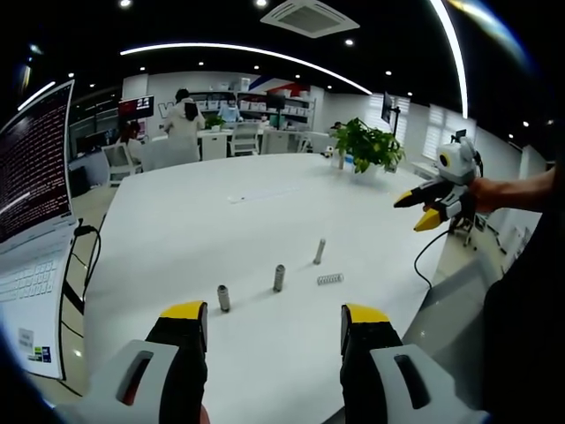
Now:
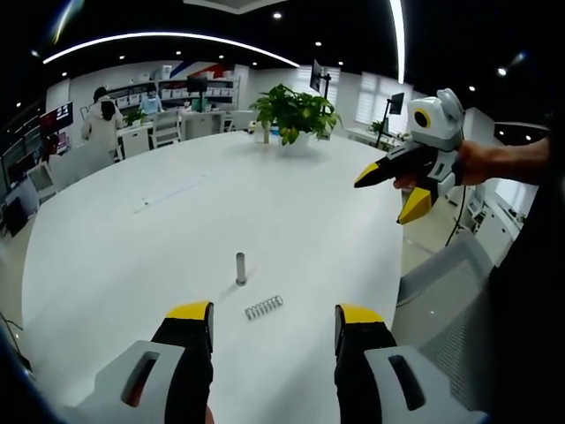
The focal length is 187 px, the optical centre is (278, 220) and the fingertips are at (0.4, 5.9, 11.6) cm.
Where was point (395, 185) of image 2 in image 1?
[424, 209]
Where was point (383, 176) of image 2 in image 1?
[415, 201]
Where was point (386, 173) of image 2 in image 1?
[417, 199]
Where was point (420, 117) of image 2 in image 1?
[443, 159]
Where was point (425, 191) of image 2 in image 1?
[435, 211]
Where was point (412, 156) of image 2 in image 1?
[438, 188]
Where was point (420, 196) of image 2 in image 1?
[431, 214]
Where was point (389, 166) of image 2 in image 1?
[420, 194]
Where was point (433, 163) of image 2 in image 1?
[448, 193]
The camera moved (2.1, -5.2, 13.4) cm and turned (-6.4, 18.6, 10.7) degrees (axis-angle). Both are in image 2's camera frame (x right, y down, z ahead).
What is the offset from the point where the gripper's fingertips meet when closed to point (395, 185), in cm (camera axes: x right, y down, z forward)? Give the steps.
Same point in image 1: (424, 209)
Lens distortion: too large to triangulate
Estimated depth ≈ 24.7 cm
Right of the camera ≈ 18.5 cm
Down from the camera ≈ -5.4 cm
Offset = (right, down, depth) − fingertips = (18.5, -5.4, 24.7) − (0.4, 5.9, 11.6) = (18.1, -11.3, 13.1) cm
Is that point where the fingertips would close? no
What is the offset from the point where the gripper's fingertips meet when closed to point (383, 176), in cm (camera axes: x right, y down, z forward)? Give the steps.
Same point in image 1: (415, 201)
Lens distortion: too large to triangulate
Estimated depth ≈ 23.7 cm
Right of the camera ≈ 15.5 cm
Down from the camera ≈ -6.5 cm
Offset = (right, down, depth) − fingertips = (15.5, -6.5, 23.7) − (0.4, 5.9, 11.6) = (15.1, -12.4, 12.1) cm
Is that point where the fingertips would close? no
